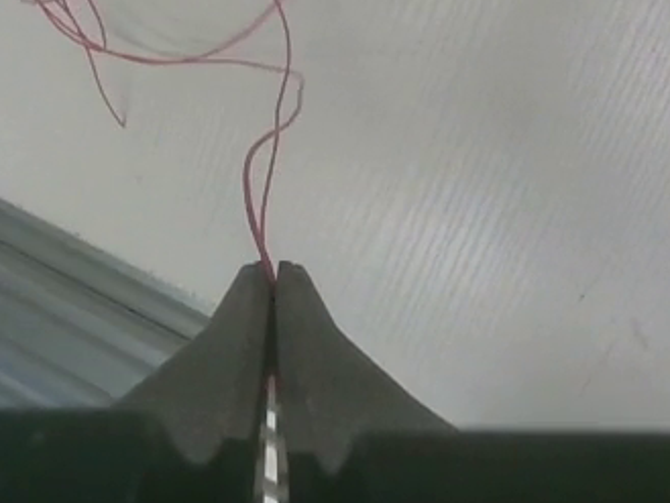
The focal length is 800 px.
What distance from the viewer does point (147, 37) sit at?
366 mm

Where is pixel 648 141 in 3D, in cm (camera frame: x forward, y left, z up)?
(32.8, -12.8, 4.6)

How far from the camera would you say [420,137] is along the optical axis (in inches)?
13.85

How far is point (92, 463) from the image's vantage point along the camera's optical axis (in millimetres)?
32

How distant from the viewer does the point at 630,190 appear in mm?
337

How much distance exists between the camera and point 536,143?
1.117 ft

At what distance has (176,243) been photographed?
39.9cm

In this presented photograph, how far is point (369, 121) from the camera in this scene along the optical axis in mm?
355

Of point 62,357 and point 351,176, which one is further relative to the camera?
point 62,357

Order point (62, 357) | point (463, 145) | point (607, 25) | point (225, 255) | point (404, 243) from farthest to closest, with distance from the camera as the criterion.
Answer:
point (62, 357), point (225, 255), point (404, 243), point (463, 145), point (607, 25)

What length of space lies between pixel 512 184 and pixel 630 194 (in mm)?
48

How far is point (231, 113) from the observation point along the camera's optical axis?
369 millimetres

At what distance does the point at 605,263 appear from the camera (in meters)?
0.353

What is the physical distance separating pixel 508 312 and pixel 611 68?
11.8 centimetres

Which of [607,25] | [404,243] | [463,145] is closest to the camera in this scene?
[607,25]

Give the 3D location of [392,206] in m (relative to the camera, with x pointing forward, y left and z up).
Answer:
(0.366, -0.026, 0.022)

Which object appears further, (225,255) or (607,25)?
(225,255)

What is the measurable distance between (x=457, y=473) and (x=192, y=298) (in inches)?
15.13

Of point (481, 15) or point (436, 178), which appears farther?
point (436, 178)

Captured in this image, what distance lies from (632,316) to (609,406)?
4.7 cm

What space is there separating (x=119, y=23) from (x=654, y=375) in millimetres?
296

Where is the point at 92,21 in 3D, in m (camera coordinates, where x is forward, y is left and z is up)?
(0.369, 0.118, 0.112)

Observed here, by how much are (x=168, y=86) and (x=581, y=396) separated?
24.3 cm
